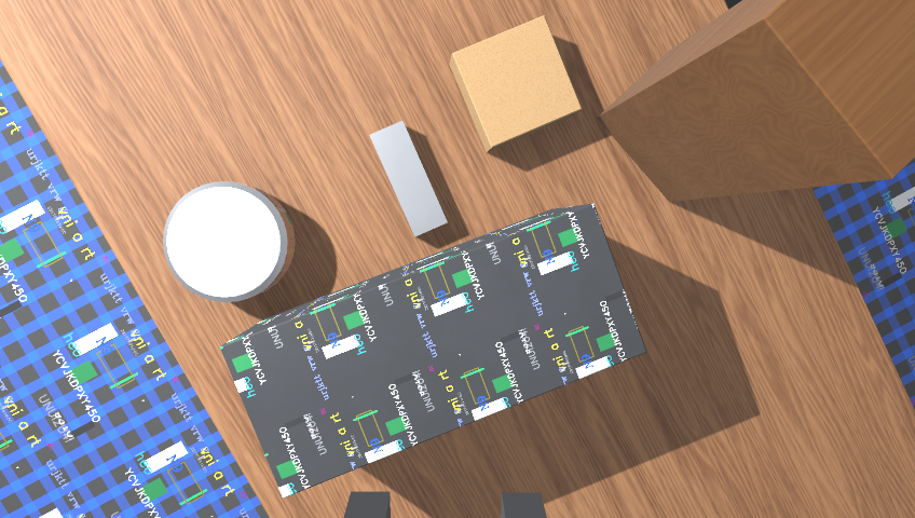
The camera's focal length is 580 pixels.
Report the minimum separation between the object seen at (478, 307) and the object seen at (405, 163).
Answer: 18 millimetres
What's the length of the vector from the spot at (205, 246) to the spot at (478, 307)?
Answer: 199 millimetres
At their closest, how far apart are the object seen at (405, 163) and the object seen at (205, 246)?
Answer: 80 millimetres
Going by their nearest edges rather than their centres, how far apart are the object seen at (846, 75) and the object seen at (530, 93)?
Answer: 20 millimetres
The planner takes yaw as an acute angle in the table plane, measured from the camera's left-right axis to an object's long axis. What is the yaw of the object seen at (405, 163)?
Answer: 66°
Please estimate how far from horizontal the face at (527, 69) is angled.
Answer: 0°
